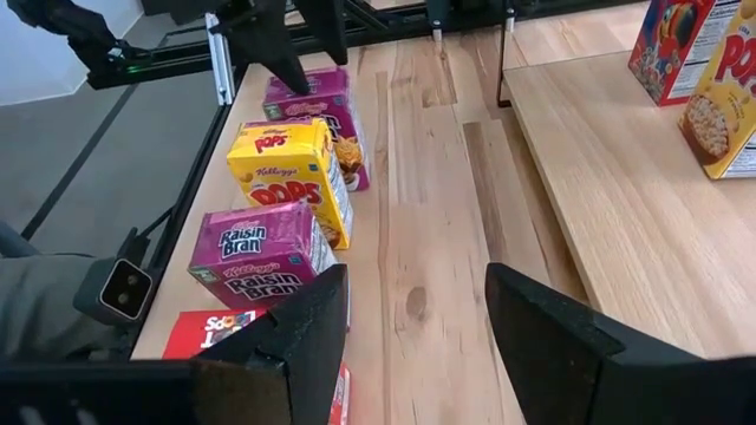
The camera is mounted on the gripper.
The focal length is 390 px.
> Is the horizontal gap from the red box @ (683, 25) to the left edge bigger than half the image width?
yes
> Suppose two copies of the red box @ (683, 25) slid sideways at the same speed in opposite directions. Which way, left or right, is the one that exits the photo first going?
right
